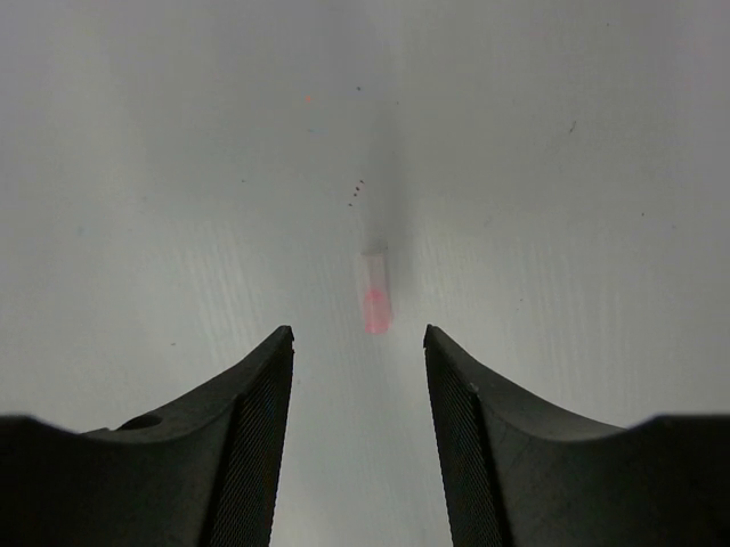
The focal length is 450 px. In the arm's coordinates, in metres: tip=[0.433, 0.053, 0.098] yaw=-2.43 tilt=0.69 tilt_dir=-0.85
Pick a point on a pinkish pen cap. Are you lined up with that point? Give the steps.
Pinkish pen cap: pixel (373, 296)
Going straight down, the gripper lands at: (359, 285)
Gap right in the image ≈ 0.008 m
Gap up in the image ≈ -0.007 m
Image right, in the arm's axes = (cos(yaw), sin(yaw)) = (cos(-2.43), sin(-2.43)) = (-0.757, -0.653)
Image up, in the arm's axes = (-sin(yaw), cos(yaw)) = (0.653, -0.757)
Move = gap right * image right + gap up * image up = 0.008 * (-0.757, -0.653) + (-0.007) * (0.653, -0.757) = (-0.011, 0.000) m
Goal = tip + move = (0.433, 0.053) + (-0.011, 0.000) = (0.422, 0.053) m
Length of the move = sqrt((-0.011)^2 + 0.000^2) = 0.011 m
Lined up (within 0.02 m)? 0.011 < 0.02, so yes
